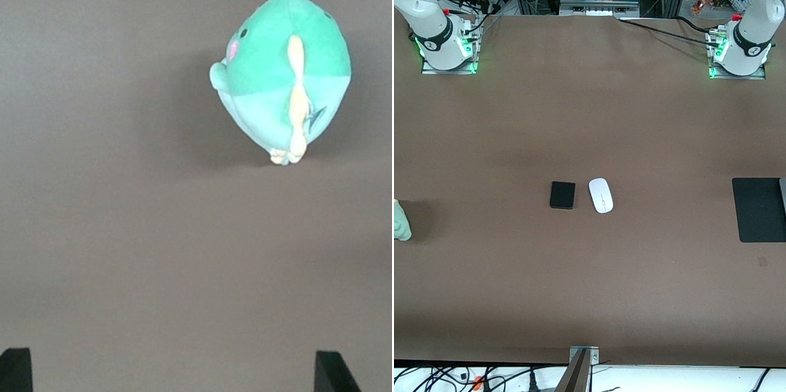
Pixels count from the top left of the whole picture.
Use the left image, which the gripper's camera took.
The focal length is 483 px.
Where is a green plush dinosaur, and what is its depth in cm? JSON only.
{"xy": [288, 75], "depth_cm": 36.8}
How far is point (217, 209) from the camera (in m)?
0.58
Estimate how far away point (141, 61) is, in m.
0.55
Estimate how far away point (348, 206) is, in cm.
57.1
